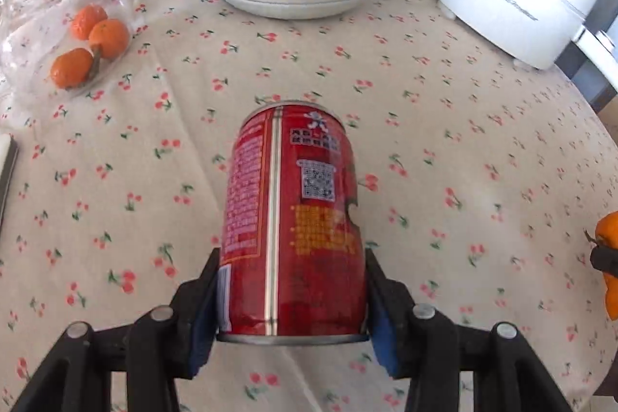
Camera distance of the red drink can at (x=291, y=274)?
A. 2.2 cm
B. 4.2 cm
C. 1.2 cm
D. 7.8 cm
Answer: D.
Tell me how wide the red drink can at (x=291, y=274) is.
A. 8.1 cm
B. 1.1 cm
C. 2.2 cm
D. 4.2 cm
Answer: D.
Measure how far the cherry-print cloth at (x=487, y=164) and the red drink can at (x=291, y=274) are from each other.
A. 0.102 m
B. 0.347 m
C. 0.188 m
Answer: C.
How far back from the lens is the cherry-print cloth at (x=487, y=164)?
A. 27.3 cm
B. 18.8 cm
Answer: B.
